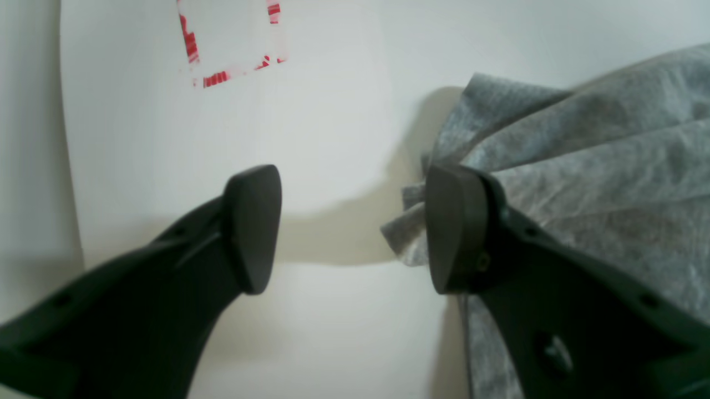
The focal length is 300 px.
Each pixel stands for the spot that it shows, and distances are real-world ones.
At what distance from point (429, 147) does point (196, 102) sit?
0.599ft

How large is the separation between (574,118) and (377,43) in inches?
4.87

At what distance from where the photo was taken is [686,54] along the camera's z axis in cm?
14.7

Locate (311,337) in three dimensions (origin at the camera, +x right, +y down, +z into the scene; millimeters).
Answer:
(-34, 92, 206)

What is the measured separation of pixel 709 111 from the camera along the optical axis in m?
0.142

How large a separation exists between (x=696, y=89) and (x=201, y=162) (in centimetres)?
30.2

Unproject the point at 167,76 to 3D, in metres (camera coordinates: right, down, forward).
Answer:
(-0.156, -0.103, 0.243)

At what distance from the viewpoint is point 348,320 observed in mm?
199

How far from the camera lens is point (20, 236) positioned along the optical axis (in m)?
0.290

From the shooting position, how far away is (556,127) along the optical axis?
0.151 metres

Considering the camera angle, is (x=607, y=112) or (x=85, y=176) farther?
(x=85, y=176)

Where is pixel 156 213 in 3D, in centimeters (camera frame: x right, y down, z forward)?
(-16.5, 0.9, 24.3)

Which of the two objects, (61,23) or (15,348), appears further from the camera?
(61,23)

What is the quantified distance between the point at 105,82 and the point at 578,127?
0.360 metres

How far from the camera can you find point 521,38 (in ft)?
0.571

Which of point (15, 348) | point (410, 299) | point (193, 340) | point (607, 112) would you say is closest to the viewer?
point (15, 348)

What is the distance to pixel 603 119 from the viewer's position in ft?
0.489

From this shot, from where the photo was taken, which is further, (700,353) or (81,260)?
(81,260)

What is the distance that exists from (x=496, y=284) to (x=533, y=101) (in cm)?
12.7

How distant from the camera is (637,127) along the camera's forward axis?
146 millimetres

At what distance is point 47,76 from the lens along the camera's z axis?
28.9 centimetres

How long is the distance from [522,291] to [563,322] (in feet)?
0.036

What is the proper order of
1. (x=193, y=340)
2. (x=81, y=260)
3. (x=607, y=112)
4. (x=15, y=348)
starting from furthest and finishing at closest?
1. (x=81, y=260)
2. (x=607, y=112)
3. (x=193, y=340)
4. (x=15, y=348)
